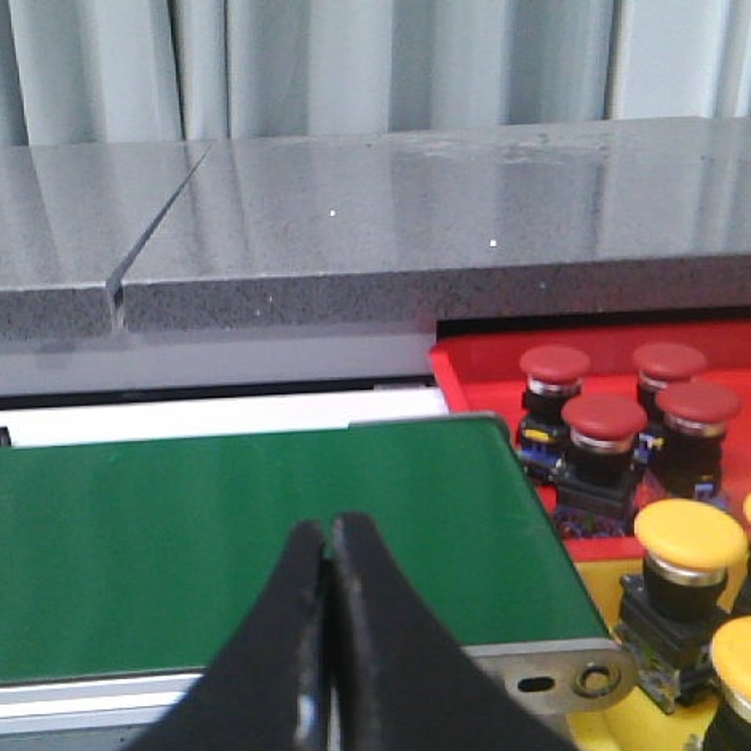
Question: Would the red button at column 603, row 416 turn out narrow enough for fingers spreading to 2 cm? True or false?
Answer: false

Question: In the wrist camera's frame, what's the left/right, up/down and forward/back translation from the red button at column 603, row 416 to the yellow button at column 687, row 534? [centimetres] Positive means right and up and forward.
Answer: [0.3, -3.7, -8.0]

